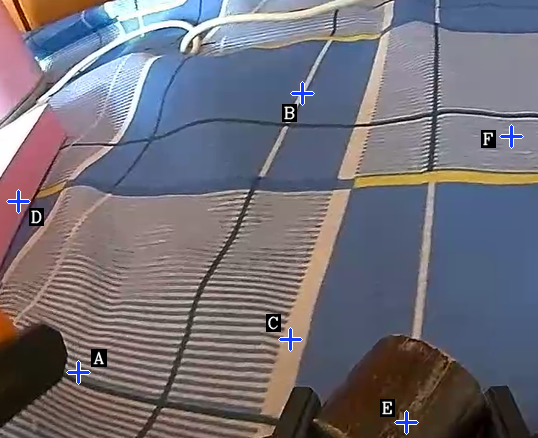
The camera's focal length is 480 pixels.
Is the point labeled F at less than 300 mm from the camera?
Yes

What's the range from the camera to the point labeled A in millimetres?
171 mm

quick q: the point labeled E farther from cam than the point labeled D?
No

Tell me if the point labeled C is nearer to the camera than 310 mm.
Yes

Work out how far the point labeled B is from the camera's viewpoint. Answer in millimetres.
277 mm

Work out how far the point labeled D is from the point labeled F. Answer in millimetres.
281 mm

